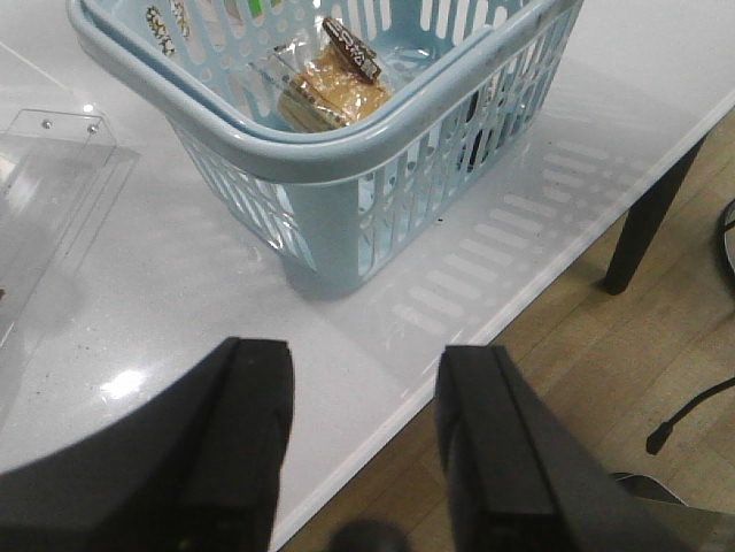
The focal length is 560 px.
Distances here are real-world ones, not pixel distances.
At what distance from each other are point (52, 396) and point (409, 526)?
0.81 meters

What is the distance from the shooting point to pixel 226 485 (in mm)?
75

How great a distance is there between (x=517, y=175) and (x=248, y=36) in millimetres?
241

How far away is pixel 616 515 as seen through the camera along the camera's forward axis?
0.07m

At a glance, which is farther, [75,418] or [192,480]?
[75,418]

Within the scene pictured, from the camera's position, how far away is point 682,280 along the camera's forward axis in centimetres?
126.9

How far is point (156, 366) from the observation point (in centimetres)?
39.4

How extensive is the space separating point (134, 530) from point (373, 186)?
0.26m

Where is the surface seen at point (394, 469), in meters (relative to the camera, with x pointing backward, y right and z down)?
(-1.082, 0.050, 0.419)

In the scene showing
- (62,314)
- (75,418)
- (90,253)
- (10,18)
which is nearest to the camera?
(75,418)

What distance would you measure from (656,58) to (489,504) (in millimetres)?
577

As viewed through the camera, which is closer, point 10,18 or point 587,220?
point 587,220

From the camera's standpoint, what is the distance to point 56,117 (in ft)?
1.76

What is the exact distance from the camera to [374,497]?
3.471ft

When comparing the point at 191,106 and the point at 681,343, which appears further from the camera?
the point at 681,343

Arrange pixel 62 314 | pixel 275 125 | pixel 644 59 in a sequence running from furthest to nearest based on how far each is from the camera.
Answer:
1. pixel 644 59
2. pixel 275 125
3. pixel 62 314

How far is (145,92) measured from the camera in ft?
0.94

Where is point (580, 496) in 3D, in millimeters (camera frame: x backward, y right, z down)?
(-72, 27, 31)

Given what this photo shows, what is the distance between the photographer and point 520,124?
1.507 ft

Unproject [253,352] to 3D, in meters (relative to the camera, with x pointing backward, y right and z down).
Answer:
(-0.110, -0.022, 0.020)

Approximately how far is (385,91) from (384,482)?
0.83 metres

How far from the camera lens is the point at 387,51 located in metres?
0.55

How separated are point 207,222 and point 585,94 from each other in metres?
0.36
